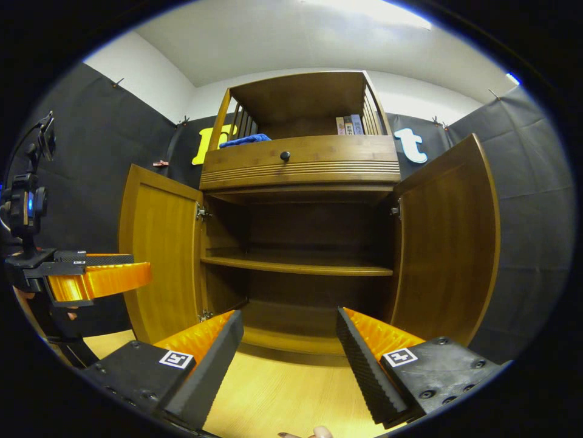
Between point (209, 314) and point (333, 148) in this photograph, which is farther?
point (209, 314)

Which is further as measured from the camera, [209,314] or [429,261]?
[209,314]

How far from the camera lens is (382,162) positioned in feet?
1.387

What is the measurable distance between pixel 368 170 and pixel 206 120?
4.073 feet

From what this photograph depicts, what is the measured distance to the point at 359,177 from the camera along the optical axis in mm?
433

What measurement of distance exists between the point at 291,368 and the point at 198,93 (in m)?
2.748

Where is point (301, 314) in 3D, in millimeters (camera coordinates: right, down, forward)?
(45, 458, 738)

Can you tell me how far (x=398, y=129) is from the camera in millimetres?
963

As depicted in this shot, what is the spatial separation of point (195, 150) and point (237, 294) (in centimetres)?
99.9

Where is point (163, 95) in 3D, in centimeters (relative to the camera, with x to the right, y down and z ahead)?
(-124.6, -138.5, 121.5)

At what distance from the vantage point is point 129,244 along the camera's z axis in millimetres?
302

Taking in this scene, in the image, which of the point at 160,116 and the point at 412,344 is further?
the point at 160,116

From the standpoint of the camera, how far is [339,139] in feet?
1.522

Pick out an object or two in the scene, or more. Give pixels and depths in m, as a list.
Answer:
- cabinet [301,164]: 0.478 m

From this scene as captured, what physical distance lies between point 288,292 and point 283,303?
65 millimetres

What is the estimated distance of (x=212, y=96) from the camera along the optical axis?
1.585 metres

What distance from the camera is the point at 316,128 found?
0.893 metres

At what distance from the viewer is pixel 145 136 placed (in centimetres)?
86.2
